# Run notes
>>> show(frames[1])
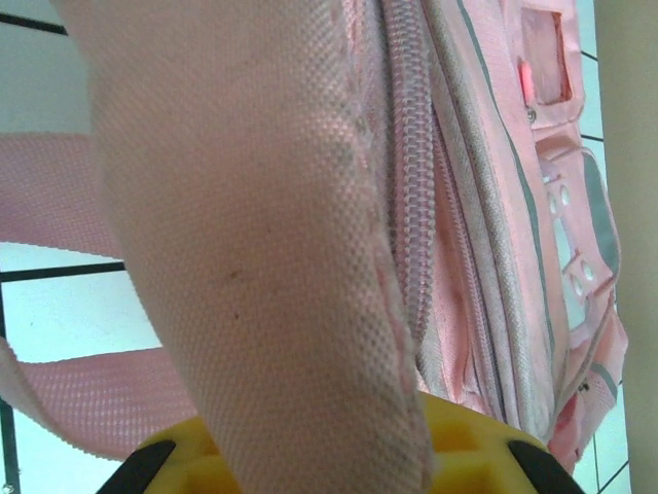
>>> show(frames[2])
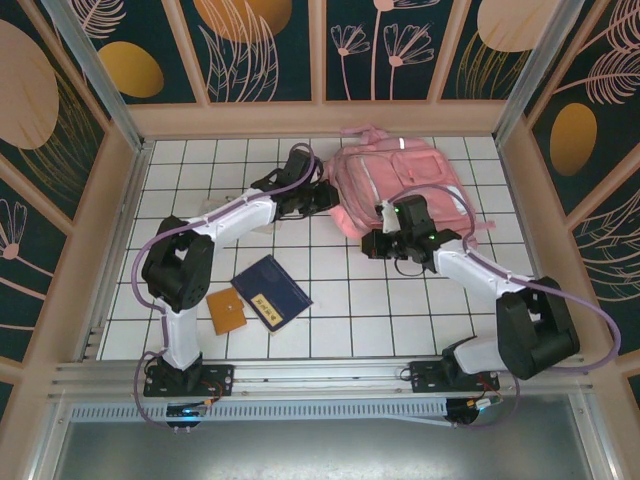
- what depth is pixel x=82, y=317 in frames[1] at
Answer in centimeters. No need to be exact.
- Roughly 17 cm from the viewpoint.
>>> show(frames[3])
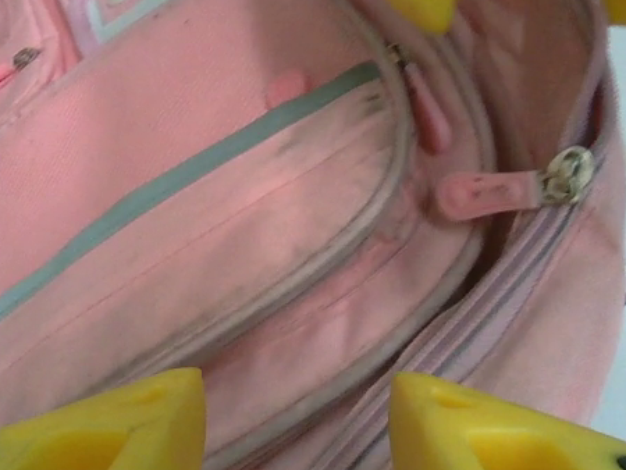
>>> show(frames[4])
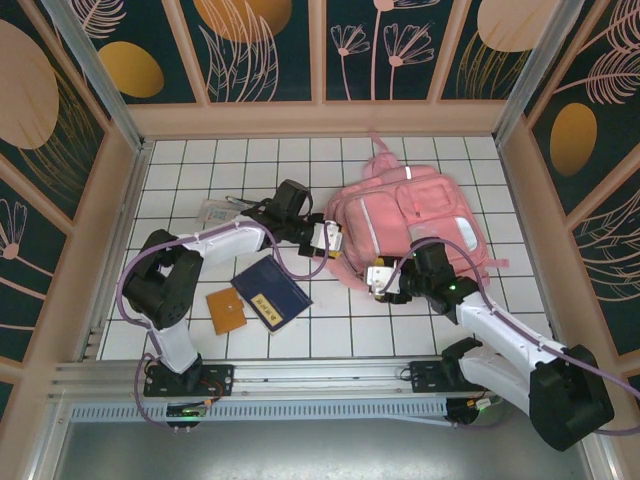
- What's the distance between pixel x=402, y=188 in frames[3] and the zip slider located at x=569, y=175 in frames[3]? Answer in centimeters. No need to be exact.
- Roughly 5 cm in a straight line.
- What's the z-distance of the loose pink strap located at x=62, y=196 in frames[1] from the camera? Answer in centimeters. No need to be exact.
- About 16 cm from the camera.
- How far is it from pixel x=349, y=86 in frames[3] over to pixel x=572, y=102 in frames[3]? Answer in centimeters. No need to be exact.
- approx 6 cm
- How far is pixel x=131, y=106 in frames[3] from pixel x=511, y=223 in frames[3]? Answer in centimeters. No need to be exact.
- Somewhere around 15 cm.
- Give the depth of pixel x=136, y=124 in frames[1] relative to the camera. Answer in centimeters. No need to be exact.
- The depth is 7 cm.
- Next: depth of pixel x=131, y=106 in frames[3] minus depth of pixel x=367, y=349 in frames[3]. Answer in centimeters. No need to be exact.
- Pixel x=131, y=106 in frames[3] is 6 cm farther back.
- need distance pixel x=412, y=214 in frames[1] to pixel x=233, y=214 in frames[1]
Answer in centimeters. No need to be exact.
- Around 5 cm.
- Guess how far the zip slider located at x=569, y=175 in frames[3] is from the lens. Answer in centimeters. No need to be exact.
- 13 cm from the camera.
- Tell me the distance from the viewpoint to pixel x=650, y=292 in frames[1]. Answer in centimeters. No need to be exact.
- That's 51 cm.
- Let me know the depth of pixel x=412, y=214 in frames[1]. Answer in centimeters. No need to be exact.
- The depth is 10 cm.
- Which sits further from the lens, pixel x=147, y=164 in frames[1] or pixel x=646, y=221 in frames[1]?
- My answer is pixel x=646, y=221 in frames[1].
